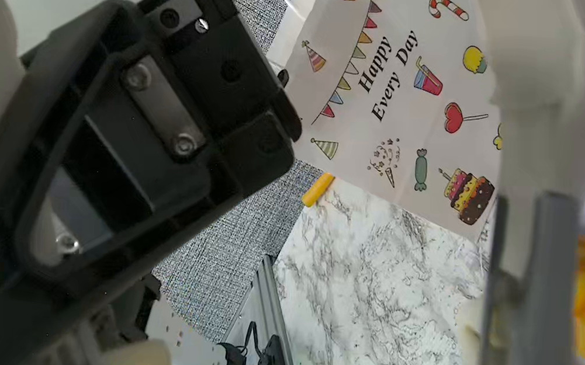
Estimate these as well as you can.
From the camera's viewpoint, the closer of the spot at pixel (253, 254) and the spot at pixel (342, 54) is the spot at pixel (342, 54).
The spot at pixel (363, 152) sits 38.0 cm from the camera.
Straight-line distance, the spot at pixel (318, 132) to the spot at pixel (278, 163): 24.3 cm.
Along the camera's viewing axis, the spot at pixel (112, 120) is 9.9 cm out.
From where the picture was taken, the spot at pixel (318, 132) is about 36.3 cm away.
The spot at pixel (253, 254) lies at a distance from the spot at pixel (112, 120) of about 89.2 cm.
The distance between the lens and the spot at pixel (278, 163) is 12.5 cm.
